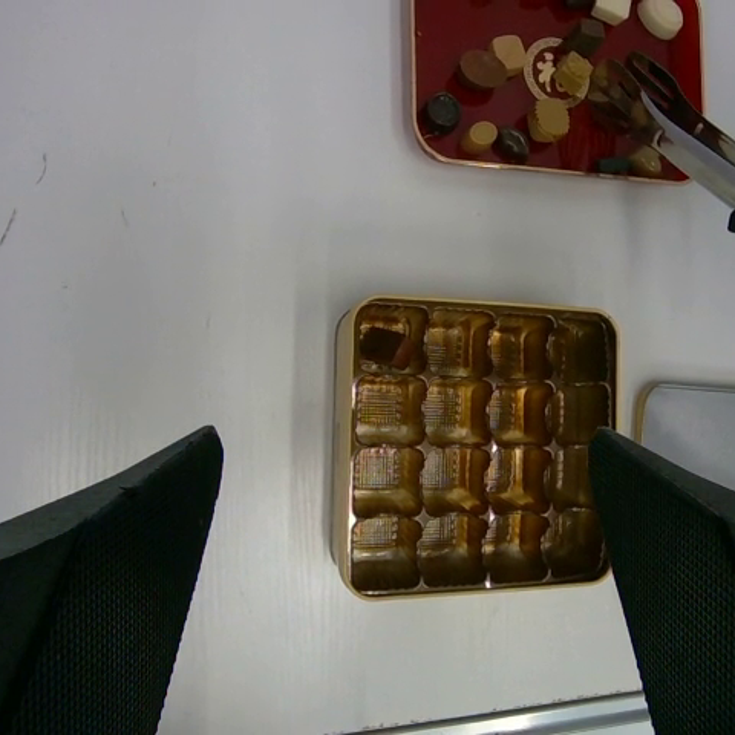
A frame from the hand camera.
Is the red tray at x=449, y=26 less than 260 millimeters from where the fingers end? no
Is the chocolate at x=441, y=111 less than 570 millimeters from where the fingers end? yes
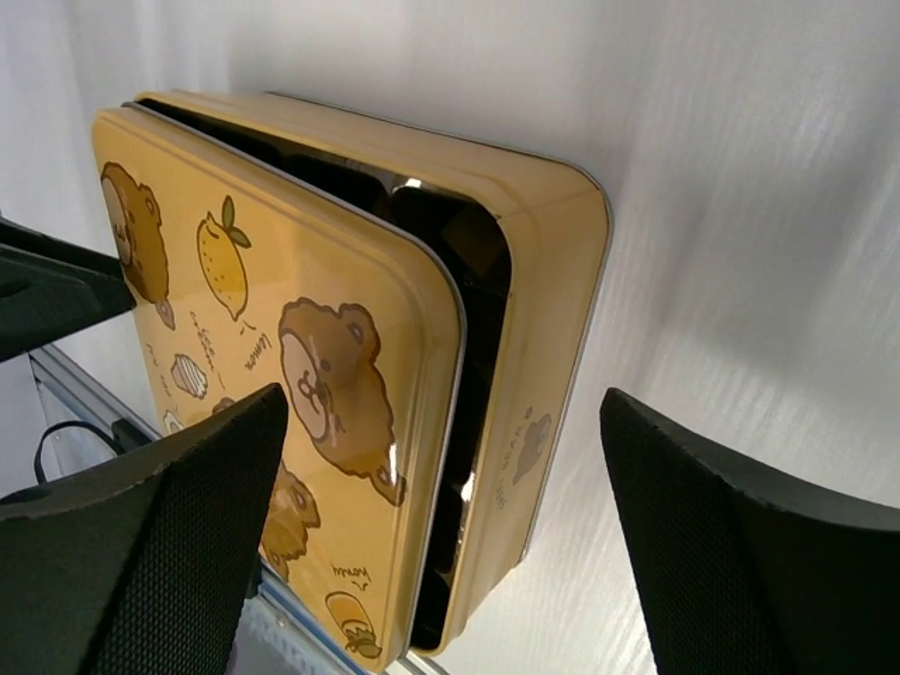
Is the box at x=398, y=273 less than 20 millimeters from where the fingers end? no
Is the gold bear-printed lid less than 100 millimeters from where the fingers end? yes
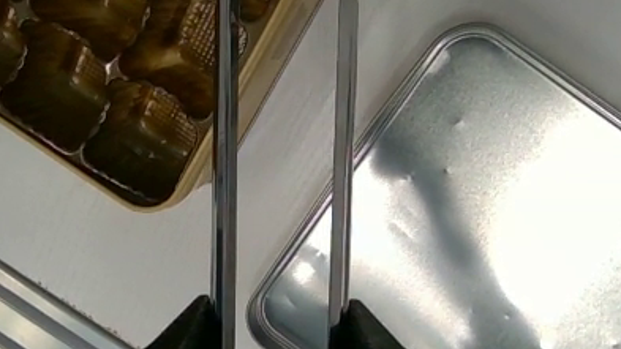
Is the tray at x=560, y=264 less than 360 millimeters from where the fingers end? yes
